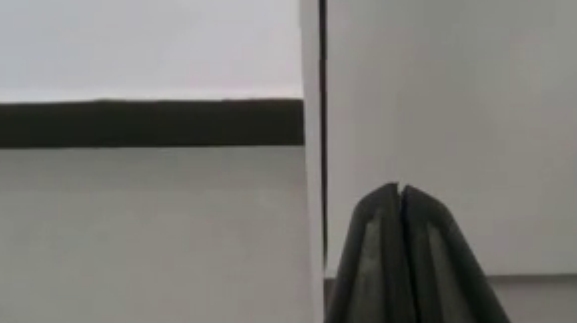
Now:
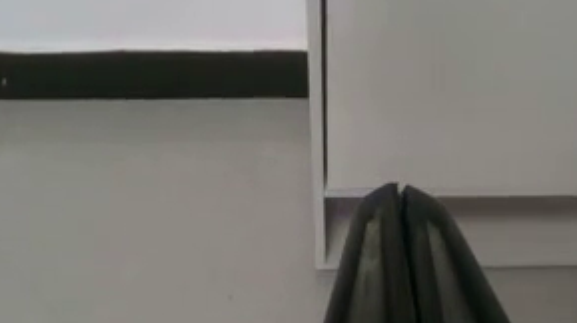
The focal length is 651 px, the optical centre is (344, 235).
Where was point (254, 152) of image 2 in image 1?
[248, 208]
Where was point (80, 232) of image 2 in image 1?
[62, 299]
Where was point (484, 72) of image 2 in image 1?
[499, 162]
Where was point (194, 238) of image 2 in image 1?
[183, 305]
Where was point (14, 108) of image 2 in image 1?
out of view
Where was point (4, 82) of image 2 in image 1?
out of view
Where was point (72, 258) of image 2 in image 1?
out of view
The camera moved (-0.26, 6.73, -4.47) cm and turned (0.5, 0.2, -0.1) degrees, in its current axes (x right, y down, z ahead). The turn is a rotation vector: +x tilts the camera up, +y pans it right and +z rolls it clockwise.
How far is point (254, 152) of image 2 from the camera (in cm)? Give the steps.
In image 1: (248, 208)
Lens distortion: small
With the camera's turn undone = (248, 208) rotated by (-0.5, -0.2, 0.1) degrees = (246, 214)
Parallax in y = 214 - 152 = 62 px
Pixels from centre = 214 - 235 = -21 px
Depth = (focal length · move down - pixels from centre · move ahead) / parallax = (651 · 6.73 - (-21) · (-4.47)) / 62 = (4381.23 - 93.87) / 62 = 4287.36 / 62 = 69.2 cm
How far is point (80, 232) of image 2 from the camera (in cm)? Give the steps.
In image 1: (62, 299)
Lens distortion: small
With the camera's turn undone = (62, 299) rotated by (-0.5, -0.2, 0.1) degrees = (59, 304)
Parallax in y = 304 - 232 = 72 px
Pixels from centre = 304 - 235 = 69 px
Depth = (focal length · move down - pixels from centre · move ahead) / parallax = (651 · 6.73 - 69 · (-4.47)) / 72 = (4381.23 - (-308.43)) / 72 = 4689.66 / 72 = 65.1 cm
